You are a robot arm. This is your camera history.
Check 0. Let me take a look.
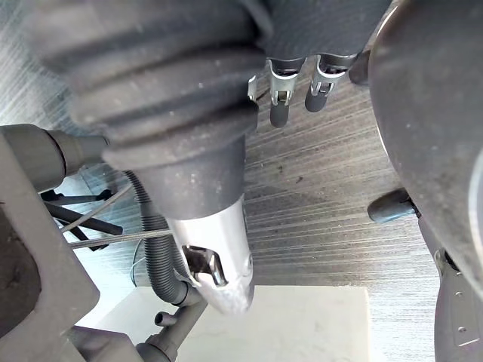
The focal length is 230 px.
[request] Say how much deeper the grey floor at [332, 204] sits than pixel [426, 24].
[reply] My estimate is 57.6 centimetres.
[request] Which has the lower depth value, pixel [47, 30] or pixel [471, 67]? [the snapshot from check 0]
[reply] The nearer one is pixel [47, 30].
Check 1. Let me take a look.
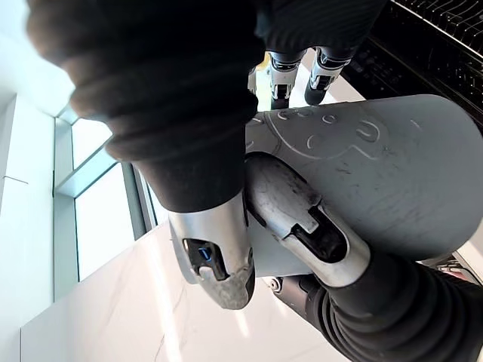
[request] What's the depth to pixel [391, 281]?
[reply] 8.3 centimetres, roughly.
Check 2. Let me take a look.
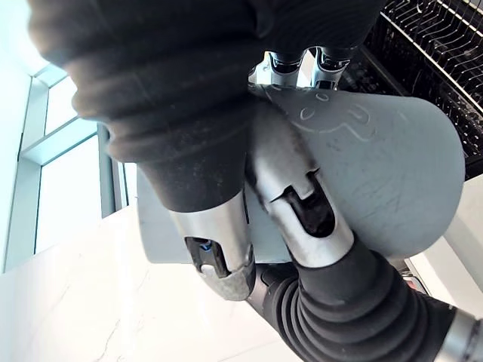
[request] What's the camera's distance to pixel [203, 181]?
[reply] Roughly 6.1 centimetres.
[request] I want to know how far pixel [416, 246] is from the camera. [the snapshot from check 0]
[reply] Around 62.4 centimetres.
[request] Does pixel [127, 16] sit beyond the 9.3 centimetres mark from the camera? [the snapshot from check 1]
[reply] Nope.
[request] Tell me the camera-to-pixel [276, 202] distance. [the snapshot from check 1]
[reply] Pixel [276, 202] sits about 6.9 centimetres away.
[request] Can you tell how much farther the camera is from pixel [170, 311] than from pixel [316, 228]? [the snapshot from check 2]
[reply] That's about 63.9 centimetres.
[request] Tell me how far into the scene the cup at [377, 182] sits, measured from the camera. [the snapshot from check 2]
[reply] Roughly 8.8 centimetres from the viewpoint.
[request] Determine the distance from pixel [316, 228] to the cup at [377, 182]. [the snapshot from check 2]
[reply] ~3.7 centimetres
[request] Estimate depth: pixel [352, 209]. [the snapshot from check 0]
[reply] The depth is 64.2 centimetres.
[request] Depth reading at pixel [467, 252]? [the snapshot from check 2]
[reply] About 39.2 centimetres from the camera.
